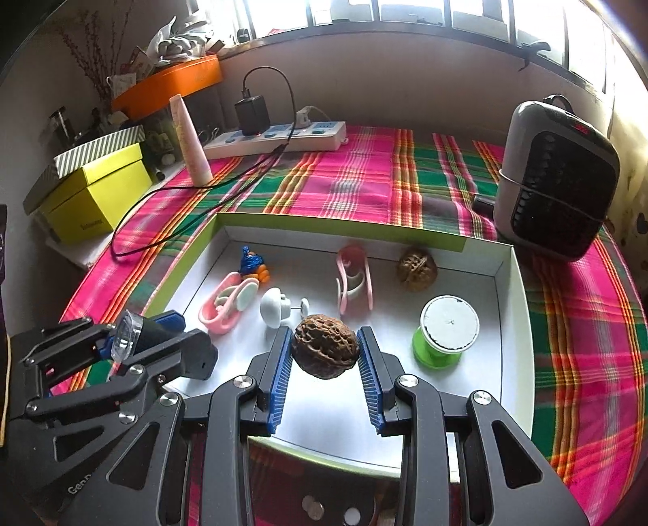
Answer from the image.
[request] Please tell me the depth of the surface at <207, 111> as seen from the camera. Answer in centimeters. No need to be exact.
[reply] 46 cm
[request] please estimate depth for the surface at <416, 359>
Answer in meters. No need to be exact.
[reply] 0.14 m
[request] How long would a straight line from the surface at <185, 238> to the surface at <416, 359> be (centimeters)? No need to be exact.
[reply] 25 cm
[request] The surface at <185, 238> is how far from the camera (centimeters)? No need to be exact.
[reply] 24 cm
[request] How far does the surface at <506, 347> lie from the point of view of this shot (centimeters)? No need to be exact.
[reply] 12 cm
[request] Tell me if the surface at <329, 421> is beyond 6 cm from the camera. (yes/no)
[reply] yes
